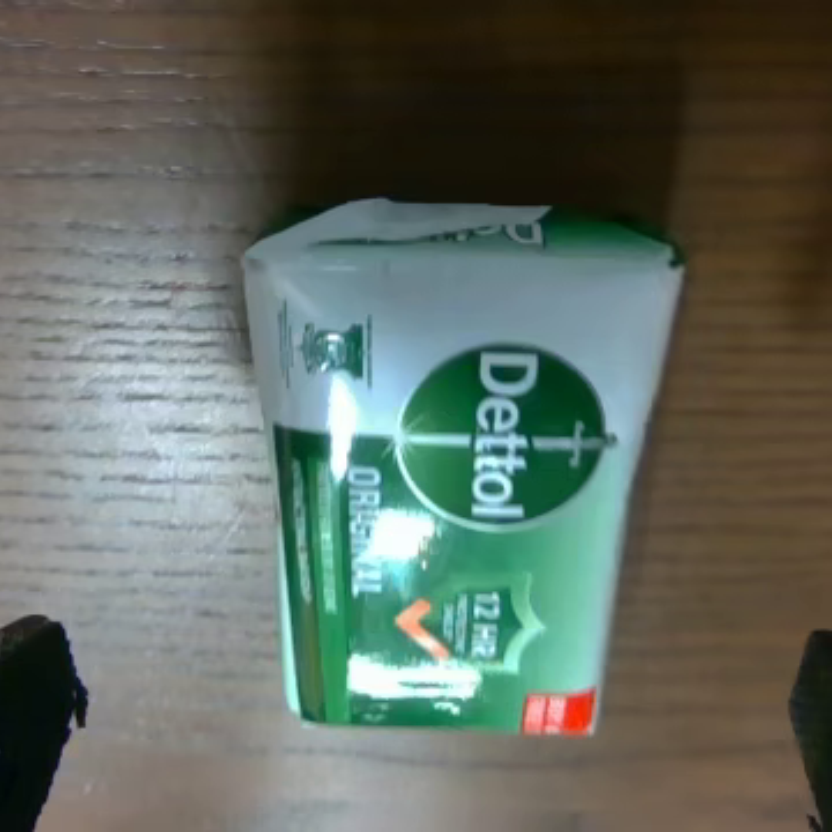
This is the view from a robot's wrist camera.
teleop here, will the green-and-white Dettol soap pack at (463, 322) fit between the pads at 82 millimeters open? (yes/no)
Yes.
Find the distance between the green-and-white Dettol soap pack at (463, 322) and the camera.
About 9.2 centimeters.
